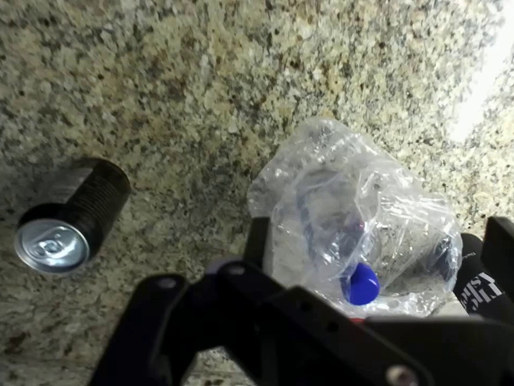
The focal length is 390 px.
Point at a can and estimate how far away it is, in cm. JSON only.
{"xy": [98, 199], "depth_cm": 35.3}
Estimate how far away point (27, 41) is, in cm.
35.3
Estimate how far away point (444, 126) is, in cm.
45.5
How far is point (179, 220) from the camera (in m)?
0.459
